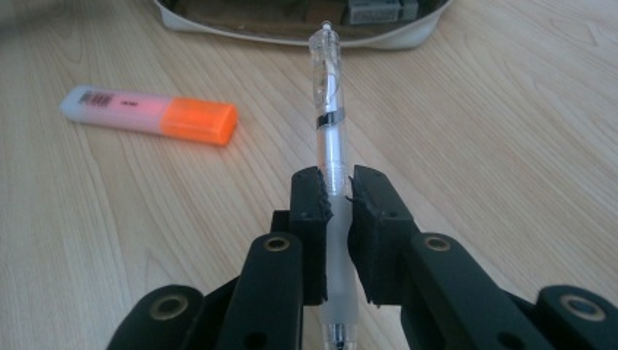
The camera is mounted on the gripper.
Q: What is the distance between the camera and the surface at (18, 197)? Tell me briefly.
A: Relative to the camera, the surface at (18, 197) sits at a depth of 7.4 inches.
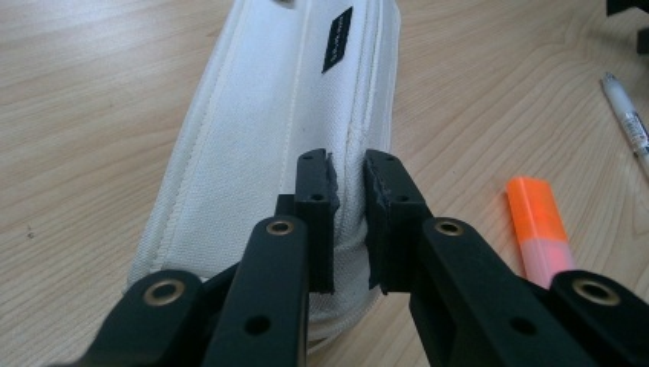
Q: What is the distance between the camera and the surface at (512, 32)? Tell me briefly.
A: Relative to the camera, the surface at (512, 32) sits at a depth of 12.4 inches.
